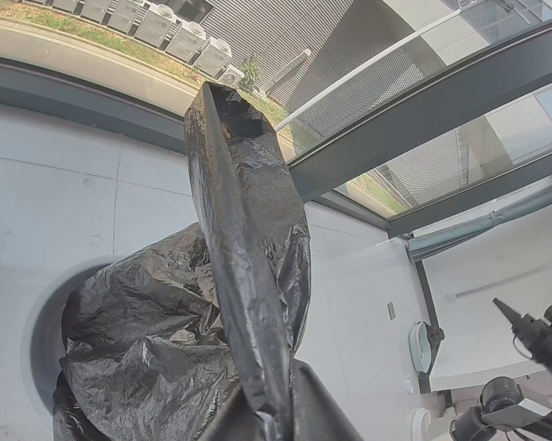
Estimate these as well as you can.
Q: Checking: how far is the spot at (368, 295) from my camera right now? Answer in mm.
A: Approx. 1260 mm.
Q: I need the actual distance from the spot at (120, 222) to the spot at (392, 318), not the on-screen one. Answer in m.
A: Approx. 1.636 m.
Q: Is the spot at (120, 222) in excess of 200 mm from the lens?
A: Yes.
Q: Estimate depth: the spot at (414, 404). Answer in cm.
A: Approx. 136.4 cm.
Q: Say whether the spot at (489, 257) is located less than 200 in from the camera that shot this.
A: Yes.
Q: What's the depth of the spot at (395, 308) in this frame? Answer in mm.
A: Approx. 1557 mm.
